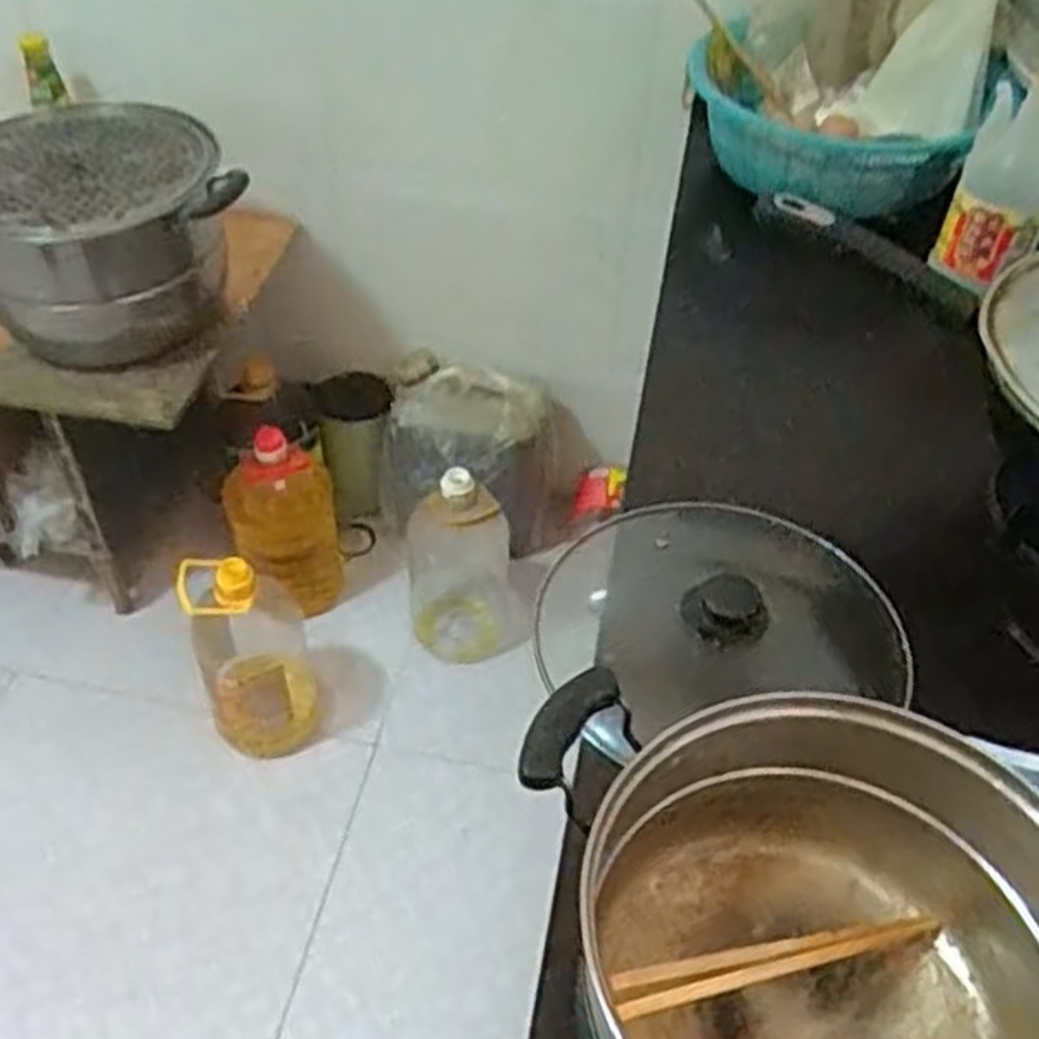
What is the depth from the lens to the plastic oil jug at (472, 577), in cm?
159.8
